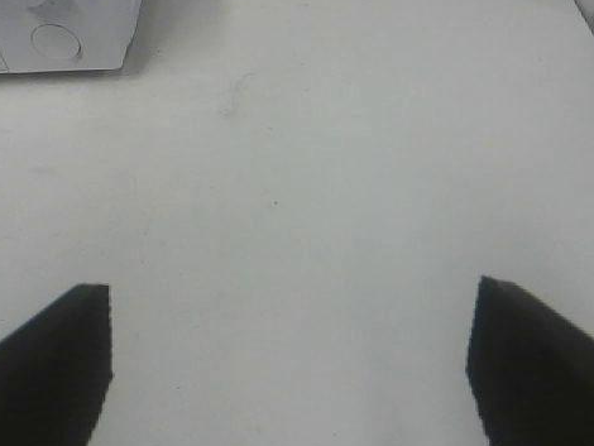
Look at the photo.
Relative to the round button at (56, 42), is a rightward gripper move in the camera view a move away from or toward it?

Away from

Suppose the left side of the image were blacked out. Would the round button at (56, 42) be hidden?

Yes

